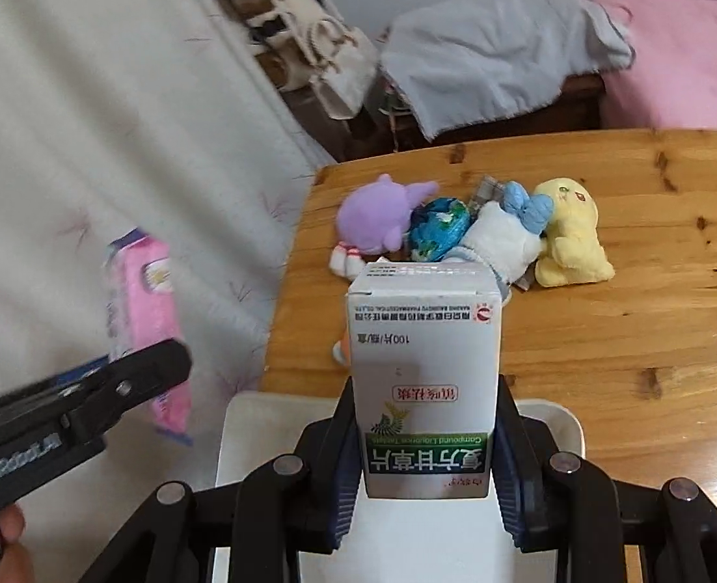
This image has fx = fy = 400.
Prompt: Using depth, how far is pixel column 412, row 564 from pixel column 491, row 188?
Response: roughly 15.3 in

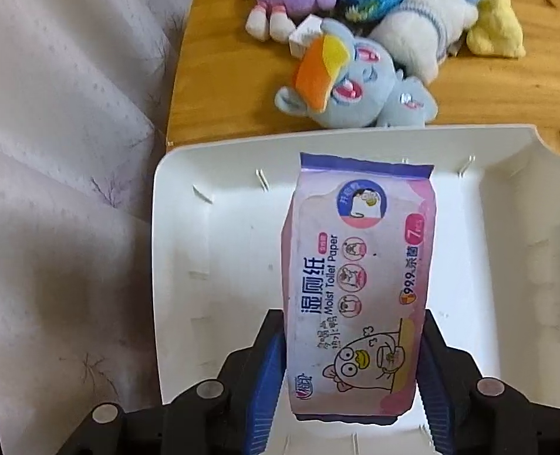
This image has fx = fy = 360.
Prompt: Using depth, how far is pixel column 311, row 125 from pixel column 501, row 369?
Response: roughly 10.5 in

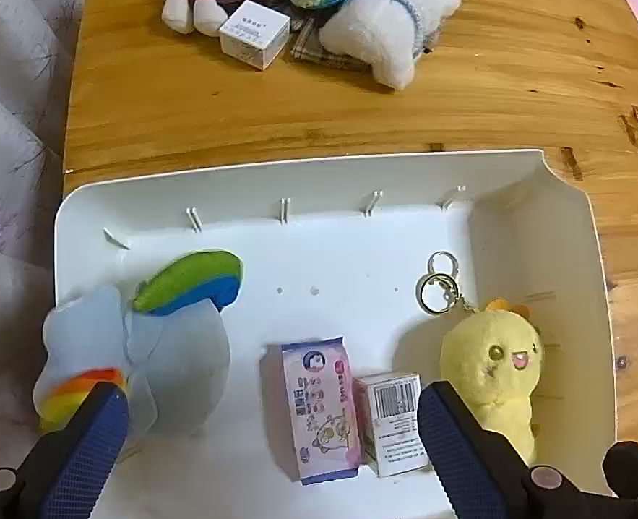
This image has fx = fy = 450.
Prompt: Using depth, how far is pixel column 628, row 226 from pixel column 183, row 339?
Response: roughly 15.0 in

